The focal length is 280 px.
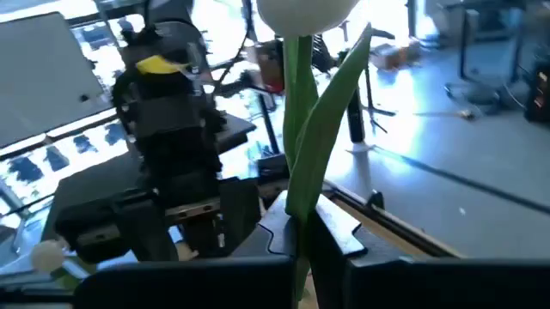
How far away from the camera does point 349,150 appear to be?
2715 millimetres

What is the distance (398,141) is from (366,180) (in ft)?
2.25

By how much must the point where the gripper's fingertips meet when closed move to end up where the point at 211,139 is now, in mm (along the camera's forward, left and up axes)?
(108, 64, 30)

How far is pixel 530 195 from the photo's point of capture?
1720mm

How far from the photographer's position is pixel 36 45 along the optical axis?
2332 mm

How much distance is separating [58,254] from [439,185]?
84.99 inches

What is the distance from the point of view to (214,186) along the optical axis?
22.9 cm

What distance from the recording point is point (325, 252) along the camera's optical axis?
0.08 m

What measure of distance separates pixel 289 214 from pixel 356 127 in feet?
8.76

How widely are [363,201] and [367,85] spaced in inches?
113.84

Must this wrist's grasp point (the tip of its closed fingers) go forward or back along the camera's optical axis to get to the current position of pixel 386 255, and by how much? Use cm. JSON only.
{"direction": "back", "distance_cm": 5.0}

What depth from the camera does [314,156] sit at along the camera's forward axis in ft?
0.28

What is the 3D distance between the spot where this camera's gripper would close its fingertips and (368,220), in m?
0.63

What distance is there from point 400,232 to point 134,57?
2.009 feet

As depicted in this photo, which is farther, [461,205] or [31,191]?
[31,191]

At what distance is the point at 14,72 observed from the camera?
228.4 centimetres

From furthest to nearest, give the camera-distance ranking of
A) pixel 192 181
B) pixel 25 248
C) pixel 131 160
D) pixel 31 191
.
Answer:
pixel 31 191 > pixel 25 248 > pixel 131 160 > pixel 192 181

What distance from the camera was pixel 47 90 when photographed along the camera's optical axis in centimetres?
242.1

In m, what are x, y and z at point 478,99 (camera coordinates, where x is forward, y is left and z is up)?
(2.878, -2.053, 0.565)

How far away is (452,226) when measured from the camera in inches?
65.04

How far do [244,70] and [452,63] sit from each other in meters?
3.26

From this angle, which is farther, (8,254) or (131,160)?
(8,254)

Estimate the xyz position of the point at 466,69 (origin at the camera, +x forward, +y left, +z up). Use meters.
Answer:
(3.555, -2.381, 1.085)

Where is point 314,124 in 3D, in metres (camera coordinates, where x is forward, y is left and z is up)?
(0.082, -0.010, 0.009)

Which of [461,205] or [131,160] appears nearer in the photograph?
[131,160]

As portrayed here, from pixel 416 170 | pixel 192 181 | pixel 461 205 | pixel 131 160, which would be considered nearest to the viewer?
pixel 192 181

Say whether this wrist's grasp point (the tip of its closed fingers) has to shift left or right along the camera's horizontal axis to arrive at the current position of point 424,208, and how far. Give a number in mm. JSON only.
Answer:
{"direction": "right", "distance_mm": 942}
